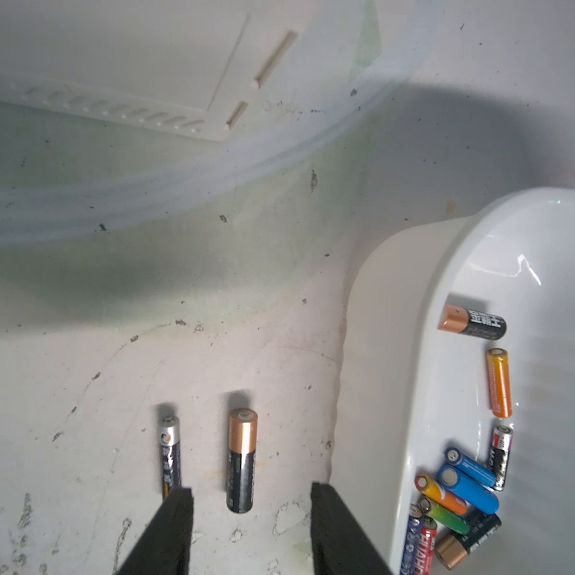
tcp to the black-and-copper battery along the approach axis, how far
[cm] Tell me briefly.
=> Around 4.7 cm to go.
